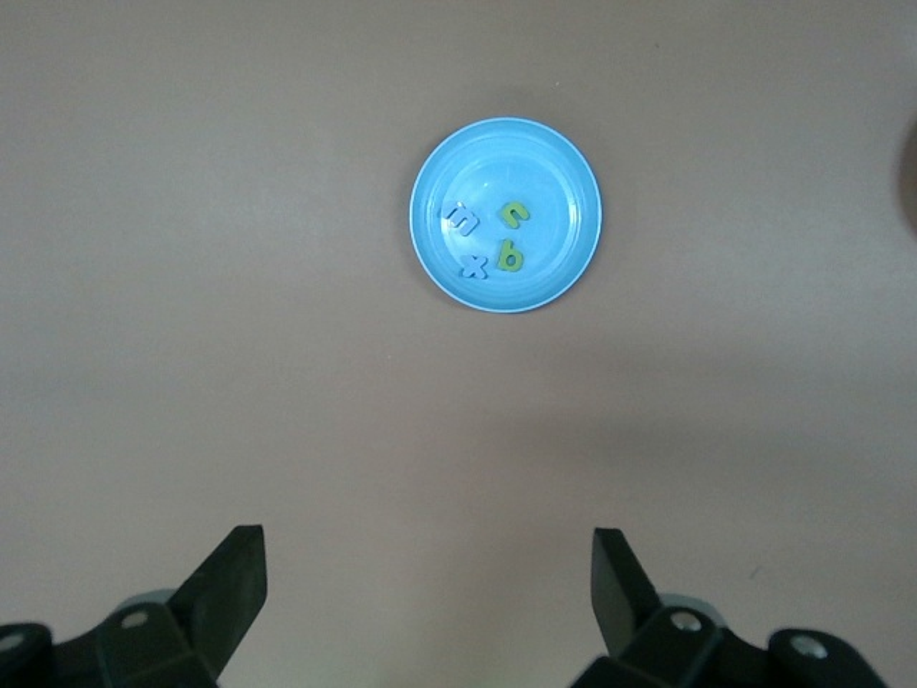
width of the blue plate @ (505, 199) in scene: 200 mm
